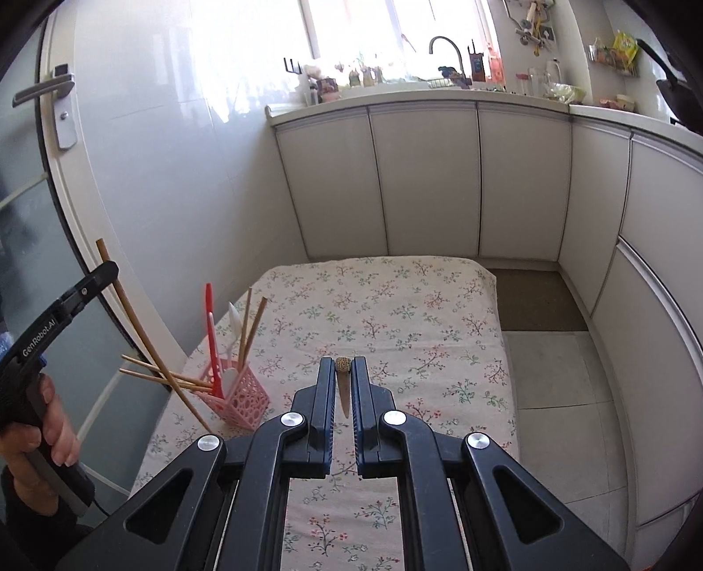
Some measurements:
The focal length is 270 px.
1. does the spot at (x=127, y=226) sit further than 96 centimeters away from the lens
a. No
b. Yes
a.
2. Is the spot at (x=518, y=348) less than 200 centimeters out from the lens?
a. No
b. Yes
b.
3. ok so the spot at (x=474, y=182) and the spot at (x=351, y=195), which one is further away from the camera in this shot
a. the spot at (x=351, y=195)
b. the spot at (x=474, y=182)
a.
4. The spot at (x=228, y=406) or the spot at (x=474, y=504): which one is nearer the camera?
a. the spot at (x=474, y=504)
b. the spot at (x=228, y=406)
a.
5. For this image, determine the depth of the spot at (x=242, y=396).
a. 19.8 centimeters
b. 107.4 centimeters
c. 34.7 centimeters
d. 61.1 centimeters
c.
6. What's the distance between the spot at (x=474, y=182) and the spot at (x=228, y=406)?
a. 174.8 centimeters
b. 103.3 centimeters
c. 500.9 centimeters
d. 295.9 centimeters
b.
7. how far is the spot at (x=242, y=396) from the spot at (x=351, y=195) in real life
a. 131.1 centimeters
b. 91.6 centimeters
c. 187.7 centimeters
b.
